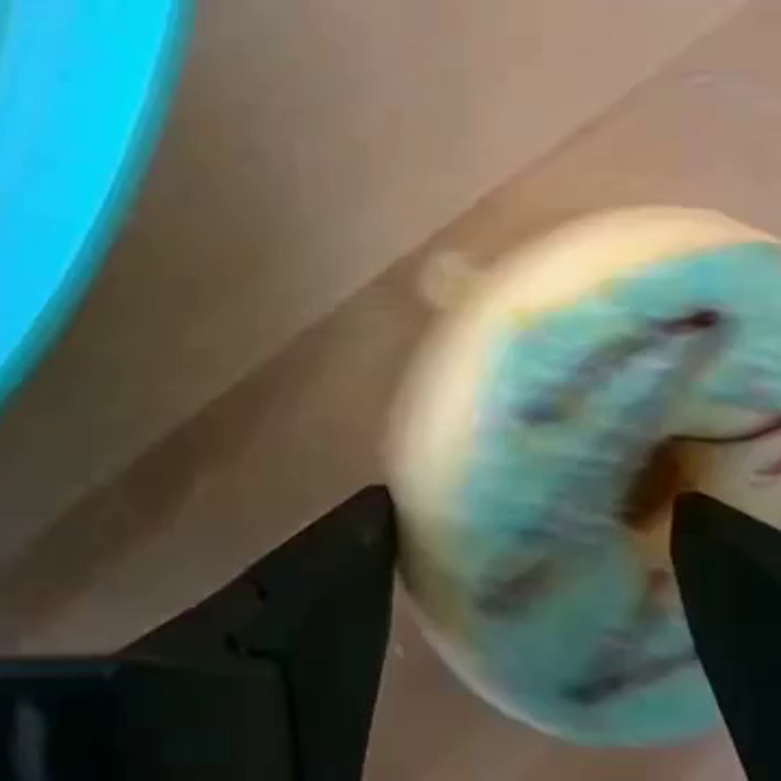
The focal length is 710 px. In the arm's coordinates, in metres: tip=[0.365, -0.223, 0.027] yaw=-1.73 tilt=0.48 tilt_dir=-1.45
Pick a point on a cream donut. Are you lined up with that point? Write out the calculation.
Cream donut: pixel (654, 365)
Going straight down, the gripper lands at: (543, 520)
Offset right in the image: about 0.010 m
Offset up in the image: about 0.026 m
Image right, in the arm's axes = (cos(yaw), sin(yaw)) = (cos(-1.73), sin(-1.73)) = (-0.159, -0.987)
Image up, in the arm's axes = (-sin(yaw), cos(yaw)) = (0.987, -0.159)
Move = offset right * image right + offset up * image up = 0.010 * (-0.159, -0.987) + 0.026 * (0.987, -0.159) = (0.024, -0.014) m
Goal = tip + move = (0.365, -0.223) + (0.024, -0.014) = (0.389, -0.237) m
Length of the move = sqrt(0.024^2 + (-0.014)^2) = 0.028 m
Lined up (within 0.02 m)? 0.028 >= 0.02, so no
